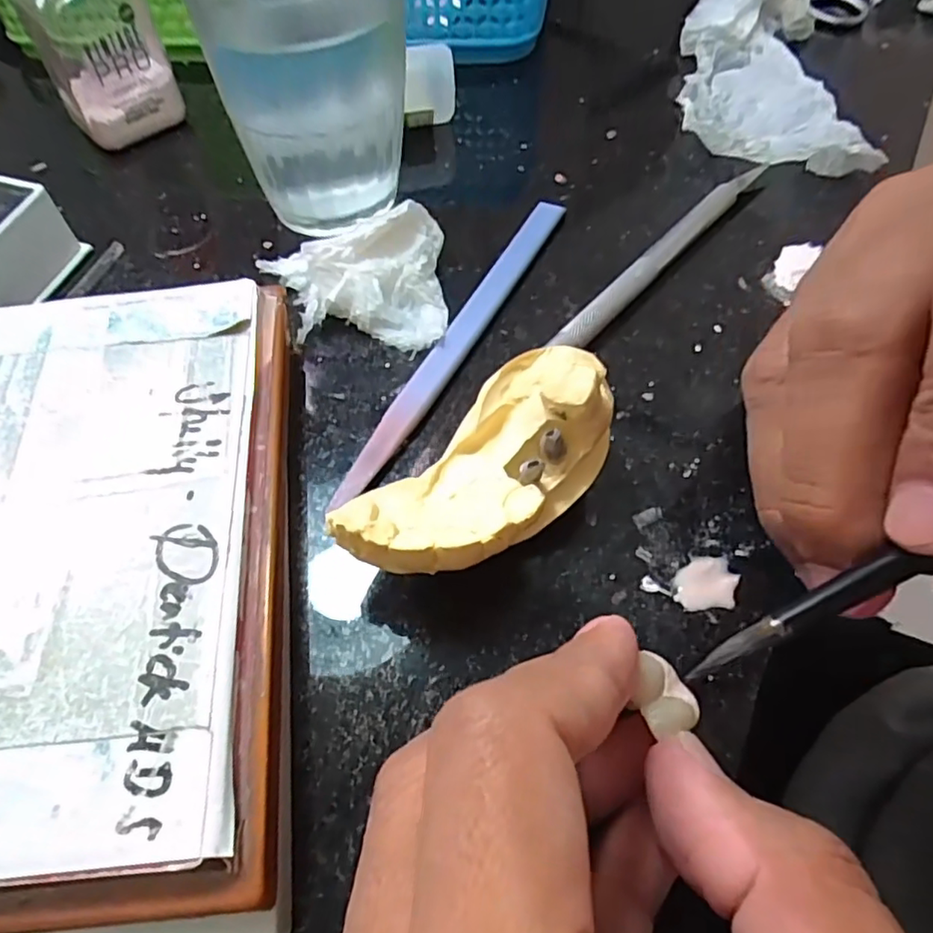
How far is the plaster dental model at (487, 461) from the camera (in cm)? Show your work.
Edges: (357, 559), (598, 358)
Real size ≈ 6.9 cm
Size in pixels = sqrt((598 - 357)^2 + (559 - 358)^2) = 314 px
Focal length ≈ 600 px
Distance = focal length * real size / size in pixels = 600 * 6.9 / 314 = 13.2 cm
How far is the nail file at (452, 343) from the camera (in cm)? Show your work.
Edges: (558, 205), (334, 508)
Real size ≈ 11.1 cm
Size in pixels = sqrt((558 - 334)^2 + (508 - 205)^2) = 377 px
Distance = focal length * real size / size in pixels = 600 * 11.1 / 377 = 17.7 cm
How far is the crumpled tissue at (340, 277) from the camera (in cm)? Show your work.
Edges: (256, 263), (437, 263)
Real size ≈ 5.5 cm
Size in pixels = 437 - 256 = 181 px
Distance = focal length * real size / size in pixels = 600 * 5.5 / 181 = 18.2 cm
